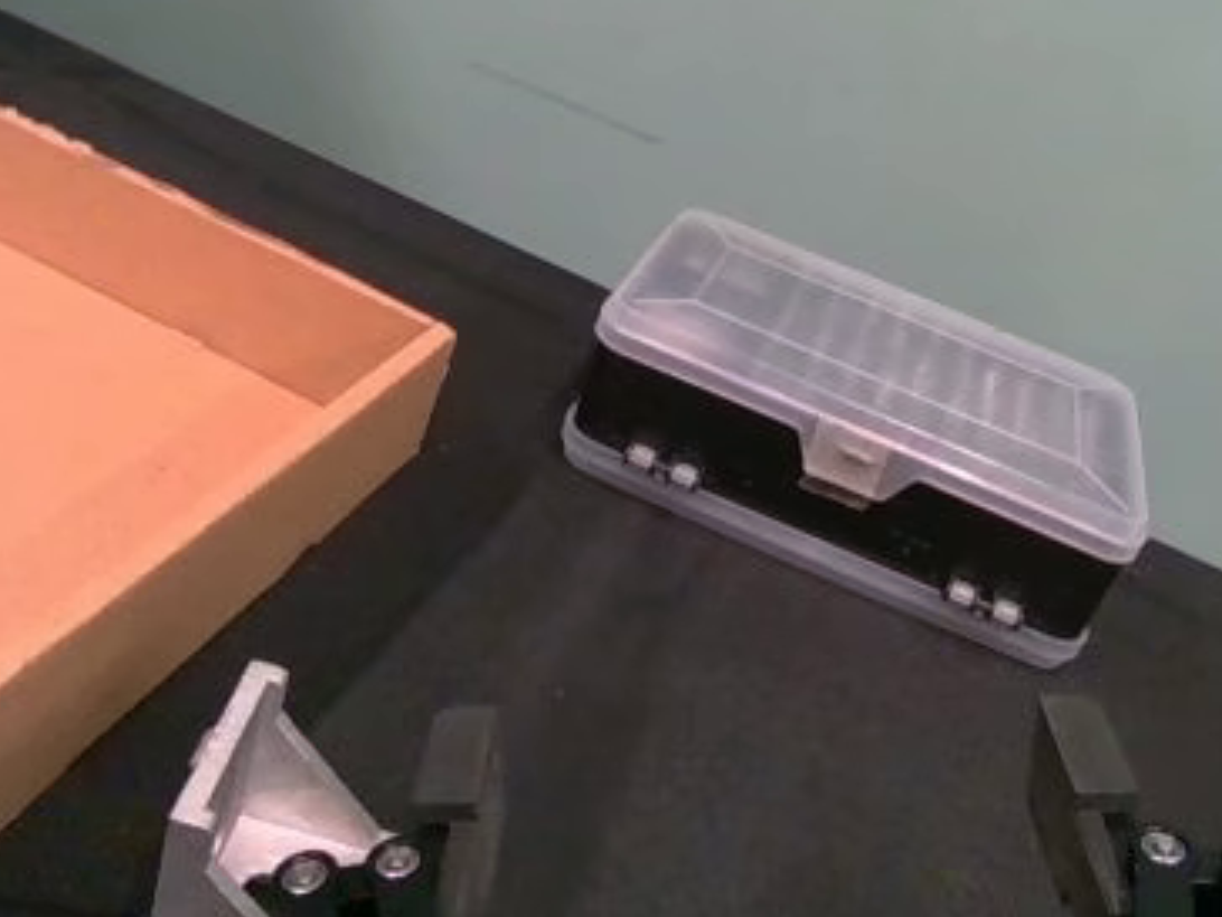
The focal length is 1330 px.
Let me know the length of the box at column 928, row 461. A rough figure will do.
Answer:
15 cm
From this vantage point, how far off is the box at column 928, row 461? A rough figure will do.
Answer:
34 cm
